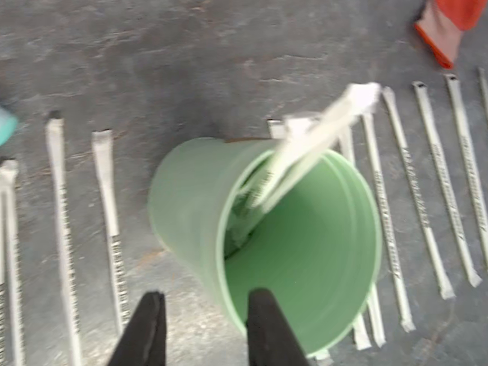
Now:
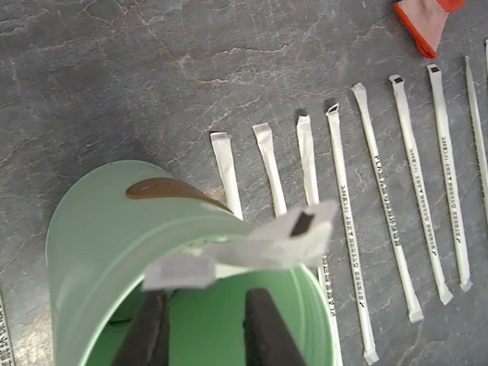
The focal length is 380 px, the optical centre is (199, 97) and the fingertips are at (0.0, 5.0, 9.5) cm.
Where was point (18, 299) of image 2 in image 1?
[129, 237]
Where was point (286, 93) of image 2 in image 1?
[327, 92]
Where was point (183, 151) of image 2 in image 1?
[248, 133]
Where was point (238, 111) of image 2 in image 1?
[290, 104]
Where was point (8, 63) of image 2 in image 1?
[126, 61]
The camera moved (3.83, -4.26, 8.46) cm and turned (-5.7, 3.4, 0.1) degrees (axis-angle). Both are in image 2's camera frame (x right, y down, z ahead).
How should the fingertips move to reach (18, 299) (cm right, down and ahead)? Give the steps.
Match in image 1: (129, 237)
Lens distortion: small
Without the rotation = (129, 237) rotated by (5.7, -3.4, -0.1) degrees = (108, 197)
Parallax in y = 197 - 299 = -102 px
Pixels from centre = 197 - 97 = 100 px
Depth = (focal length * move down - pixels from centre * move ahead) / parallax = (380 * (-4.26) - 100 * 8.46) / (-102) = (-1618.8 - 846) / (-102) = -2464.8 / (-102) = 24.2 cm
Right of the camera: about -11.6 cm
Down from the camera: about 12.1 cm
Offset = (right, down, depth) - fingertips = (-11.6, 12.1, 24.2) - (0.0, 5.0, 9.5) = (-11.6, 7.1, 14.7) cm
Would closing now pinch that exact spot? no
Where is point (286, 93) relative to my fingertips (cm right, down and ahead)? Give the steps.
Match in image 1: (327, 92)
Lens distortion: small
Without the rotation = (327, 92) rotated by (5.7, -3.4, -0.1) degrees = (303, 54)
Parallax in y = 54 - 93 = -39 px
Pixels from centre = 54 - 97 = -43 px
Depth = (focal length * move down - pixels from centre * move ahead) / parallax = (380 * (-4.26) - (-43) * 8.46) / (-39) = (-1618.8 - (-363.78)) / (-39) = -1255.02 / (-39) = 32.2 cm
Right of the camera = (x - centre x) * depth / focal length = (286 - 199) * 32.2 / 380 = 7.4 cm
Down from the camera = (y - centre y) * depth / focal length = (93 - 97) * 32.2 / 380 = -0.3 cm
Offset = (right, down, depth) - fingertips = (7.4, -0.3, 32.2) - (0.0, 5.0, 9.5) = (7.4, -5.3, 22.7) cm
Would closing now pinch that exact spot? no
